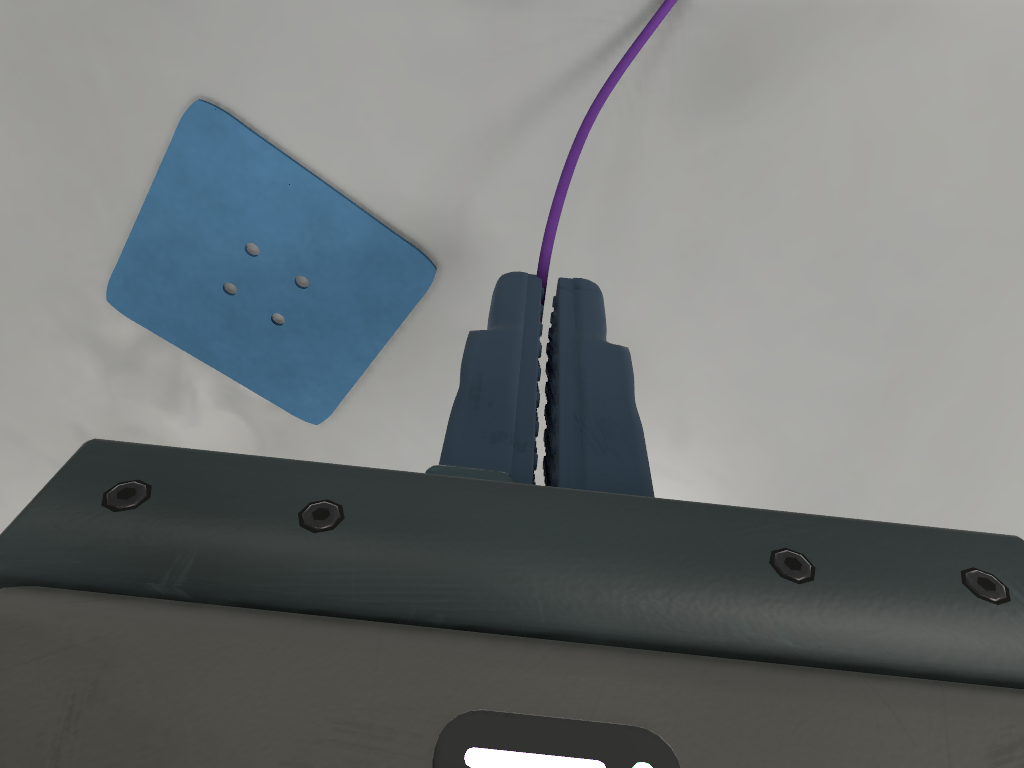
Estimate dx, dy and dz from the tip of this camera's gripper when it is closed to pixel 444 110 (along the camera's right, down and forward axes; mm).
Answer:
(-28, -62, 32)

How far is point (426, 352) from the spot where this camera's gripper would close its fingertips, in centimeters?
8.9

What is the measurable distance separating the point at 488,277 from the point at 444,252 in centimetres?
1.7

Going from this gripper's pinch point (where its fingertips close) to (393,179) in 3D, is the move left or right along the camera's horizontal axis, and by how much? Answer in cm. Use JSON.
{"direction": "left", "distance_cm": 4.5}

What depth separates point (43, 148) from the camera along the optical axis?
8.31 inches

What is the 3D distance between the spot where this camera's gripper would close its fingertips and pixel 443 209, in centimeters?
6.9

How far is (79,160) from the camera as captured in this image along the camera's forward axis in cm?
21.2

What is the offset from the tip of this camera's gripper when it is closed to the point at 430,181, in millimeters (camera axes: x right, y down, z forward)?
(-33, -45, 44)

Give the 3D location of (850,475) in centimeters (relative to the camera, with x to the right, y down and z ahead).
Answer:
(13.0, 3.5, 25.8)

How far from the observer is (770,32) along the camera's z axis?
17.8cm

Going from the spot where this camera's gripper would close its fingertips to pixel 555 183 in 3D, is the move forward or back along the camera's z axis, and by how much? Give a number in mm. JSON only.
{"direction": "forward", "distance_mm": 42}

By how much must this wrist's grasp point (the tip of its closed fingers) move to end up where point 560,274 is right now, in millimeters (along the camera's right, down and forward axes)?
(8, -19, 58)

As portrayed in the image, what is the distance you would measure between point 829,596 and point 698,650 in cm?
1.6

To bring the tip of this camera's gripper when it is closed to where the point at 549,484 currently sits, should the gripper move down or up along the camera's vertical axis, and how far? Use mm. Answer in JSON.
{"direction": "down", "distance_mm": 34}

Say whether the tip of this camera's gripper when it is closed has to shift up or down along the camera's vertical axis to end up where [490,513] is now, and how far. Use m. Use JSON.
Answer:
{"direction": "down", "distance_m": 0.032}

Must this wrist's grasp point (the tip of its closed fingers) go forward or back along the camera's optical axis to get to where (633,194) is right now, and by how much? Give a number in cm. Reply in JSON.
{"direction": "forward", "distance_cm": 4.2}

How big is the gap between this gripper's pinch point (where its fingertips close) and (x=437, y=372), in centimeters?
9.2

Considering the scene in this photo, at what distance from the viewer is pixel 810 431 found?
0.248 meters

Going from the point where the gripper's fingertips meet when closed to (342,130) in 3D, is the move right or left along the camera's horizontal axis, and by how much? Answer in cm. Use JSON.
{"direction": "left", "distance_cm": 5.9}

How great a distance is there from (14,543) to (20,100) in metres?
0.198
